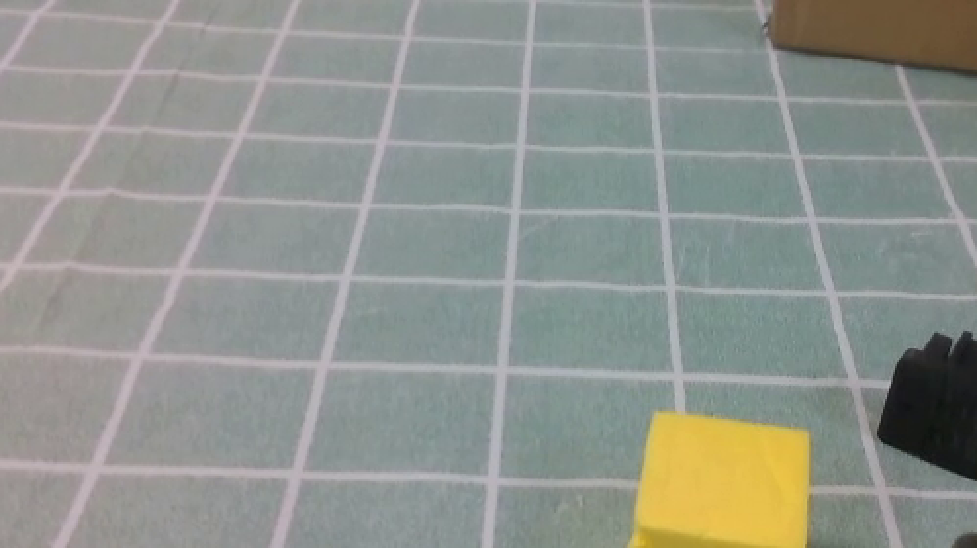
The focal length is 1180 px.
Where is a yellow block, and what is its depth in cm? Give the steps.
Location: (717, 523)
Edge pixels: (633, 516), (805, 545)
Span in the image = sqrt((805 - 633)**2 + (545 - 516)**2) = 174 px
Physical span ~ 3.5 cm
Depth = focal length * physical span / span in the image = 1180 * 3.5 / 174 = 23.7 cm
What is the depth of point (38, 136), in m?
0.41
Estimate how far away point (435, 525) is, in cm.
28.2
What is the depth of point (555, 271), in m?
0.36
